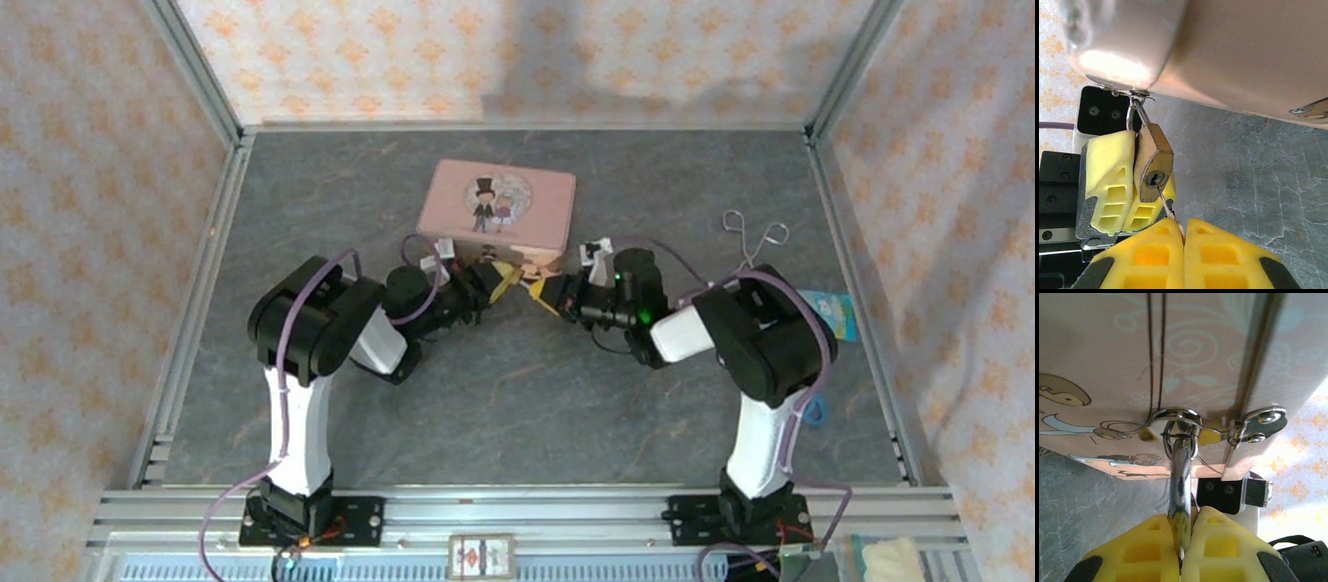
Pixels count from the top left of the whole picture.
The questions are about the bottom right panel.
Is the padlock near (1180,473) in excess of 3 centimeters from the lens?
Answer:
yes
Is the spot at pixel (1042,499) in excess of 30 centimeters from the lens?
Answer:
no
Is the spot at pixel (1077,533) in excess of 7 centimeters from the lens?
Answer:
yes
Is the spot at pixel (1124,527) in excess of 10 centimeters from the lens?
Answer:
yes
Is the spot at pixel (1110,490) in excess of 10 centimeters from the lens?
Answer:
yes
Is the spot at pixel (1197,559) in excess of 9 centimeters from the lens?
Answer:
no
